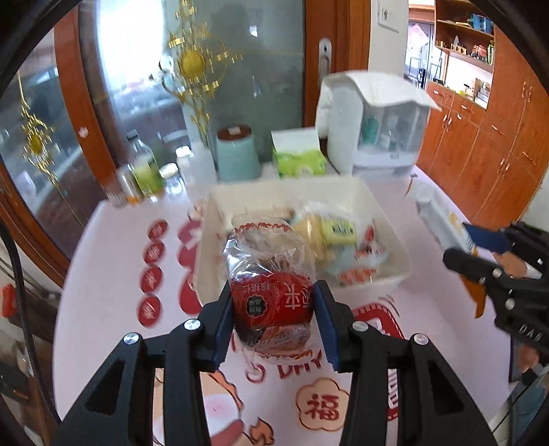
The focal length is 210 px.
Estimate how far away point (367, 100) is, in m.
0.325
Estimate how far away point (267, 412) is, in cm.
21.4
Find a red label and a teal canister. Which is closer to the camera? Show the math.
Red label: pixel (271, 298), depth: about 9.8 cm
Teal canister: pixel (238, 154), depth: about 48.1 cm
Comparison: 9.8 < 48.1
Answer: red label
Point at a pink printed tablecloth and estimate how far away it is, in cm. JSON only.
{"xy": [113, 274], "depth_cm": 36.4}
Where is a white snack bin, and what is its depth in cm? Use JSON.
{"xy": [377, 281], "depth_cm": 25.3}
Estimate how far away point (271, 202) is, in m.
0.441
